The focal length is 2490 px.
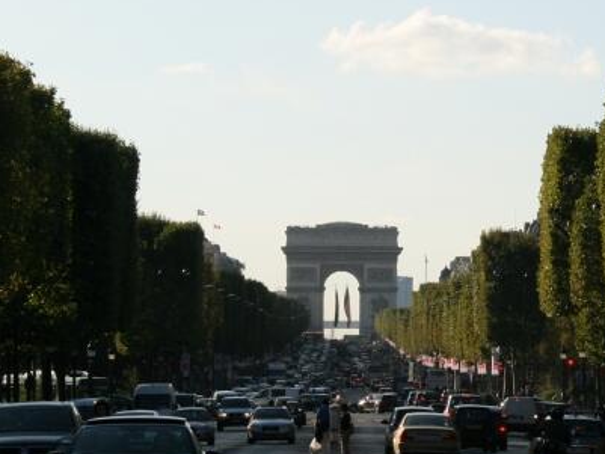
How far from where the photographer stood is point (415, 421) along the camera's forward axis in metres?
66.4

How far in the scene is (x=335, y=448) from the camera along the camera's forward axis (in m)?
68.4

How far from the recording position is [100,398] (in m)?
79.7

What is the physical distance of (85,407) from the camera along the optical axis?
7502 centimetres

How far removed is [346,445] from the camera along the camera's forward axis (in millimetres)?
64590

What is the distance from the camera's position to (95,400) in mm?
77829
